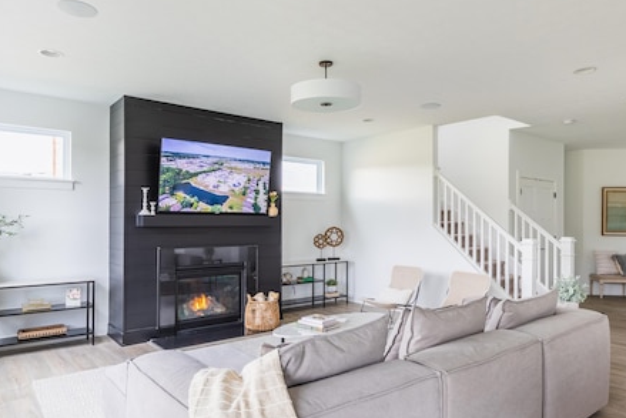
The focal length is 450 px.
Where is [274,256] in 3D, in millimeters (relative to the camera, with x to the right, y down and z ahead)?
(-537, 656, 6231)

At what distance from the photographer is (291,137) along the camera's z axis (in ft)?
23.4

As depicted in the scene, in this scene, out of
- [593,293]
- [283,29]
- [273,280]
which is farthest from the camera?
[593,293]

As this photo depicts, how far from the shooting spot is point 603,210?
340 inches

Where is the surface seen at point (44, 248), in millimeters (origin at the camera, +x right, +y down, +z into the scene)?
(-2974, 445, 4967)

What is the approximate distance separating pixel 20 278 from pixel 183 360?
3.68m

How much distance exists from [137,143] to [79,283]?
165 cm

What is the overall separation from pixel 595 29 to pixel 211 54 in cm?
288

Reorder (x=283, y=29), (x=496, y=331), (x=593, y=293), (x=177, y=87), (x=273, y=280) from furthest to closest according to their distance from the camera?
(x=593, y=293) → (x=273, y=280) → (x=177, y=87) → (x=283, y=29) → (x=496, y=331)

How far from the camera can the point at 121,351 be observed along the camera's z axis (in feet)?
15.3

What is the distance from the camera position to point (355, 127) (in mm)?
6582

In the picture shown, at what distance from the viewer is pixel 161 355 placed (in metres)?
2.14

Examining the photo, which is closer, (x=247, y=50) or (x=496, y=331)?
(x=496, y=331)

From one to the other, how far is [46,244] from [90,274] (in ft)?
1.90

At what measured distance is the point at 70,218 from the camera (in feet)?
16.8

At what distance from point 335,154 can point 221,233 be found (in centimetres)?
280

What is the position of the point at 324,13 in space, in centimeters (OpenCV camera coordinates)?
(7, -129, 299)

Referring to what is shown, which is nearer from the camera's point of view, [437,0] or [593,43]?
[437,0]

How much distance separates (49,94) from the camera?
4955 mm

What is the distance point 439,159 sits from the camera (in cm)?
769

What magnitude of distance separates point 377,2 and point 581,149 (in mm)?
7509

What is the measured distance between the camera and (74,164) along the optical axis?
518 cm

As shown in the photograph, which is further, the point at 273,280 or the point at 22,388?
the point at 273,280
